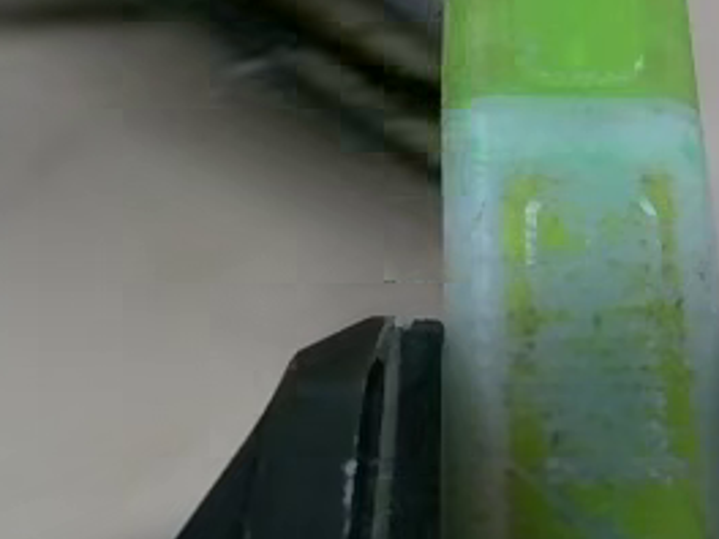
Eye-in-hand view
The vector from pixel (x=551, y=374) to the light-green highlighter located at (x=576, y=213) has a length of 1.5 centimetres.
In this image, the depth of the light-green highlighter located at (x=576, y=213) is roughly 9.0 centimetres.
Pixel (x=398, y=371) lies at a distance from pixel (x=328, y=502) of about 1.9 centimetres.
